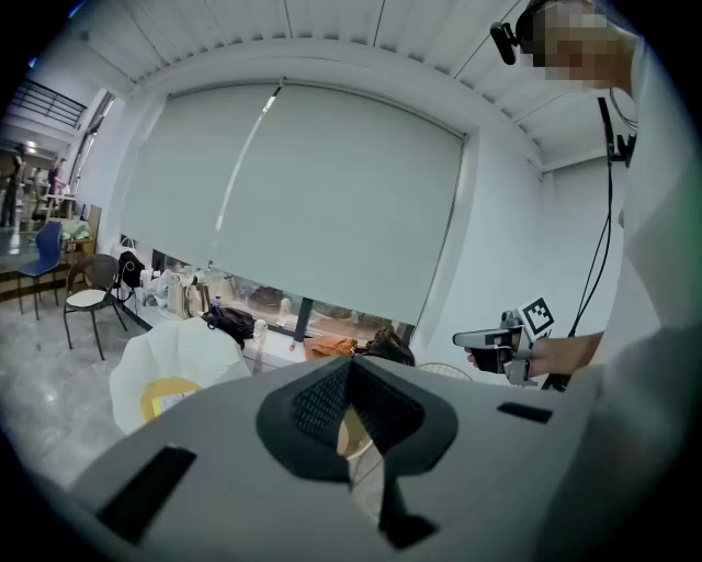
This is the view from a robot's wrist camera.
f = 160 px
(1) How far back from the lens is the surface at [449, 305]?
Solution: About 1032 mm
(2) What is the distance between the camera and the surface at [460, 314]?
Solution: About 921 mm
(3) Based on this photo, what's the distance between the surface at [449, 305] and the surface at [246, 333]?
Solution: About 1408 mm
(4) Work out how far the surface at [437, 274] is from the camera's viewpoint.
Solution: About 1234 mm
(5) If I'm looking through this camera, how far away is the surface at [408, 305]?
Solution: About 1242 mm
